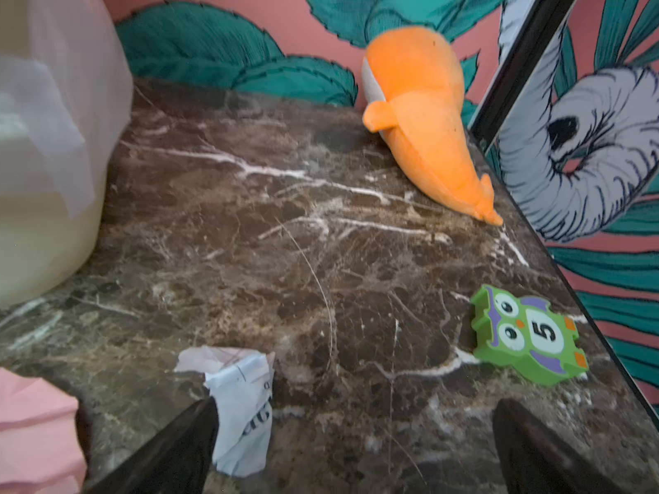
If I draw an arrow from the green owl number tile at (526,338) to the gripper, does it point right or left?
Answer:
Left
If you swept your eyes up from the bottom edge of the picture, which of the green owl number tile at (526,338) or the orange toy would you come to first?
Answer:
The green owl number tile
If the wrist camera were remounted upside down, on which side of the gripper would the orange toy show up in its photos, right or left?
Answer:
Left
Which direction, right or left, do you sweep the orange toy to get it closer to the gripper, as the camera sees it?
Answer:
Left
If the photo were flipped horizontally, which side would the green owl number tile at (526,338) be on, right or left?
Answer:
Left
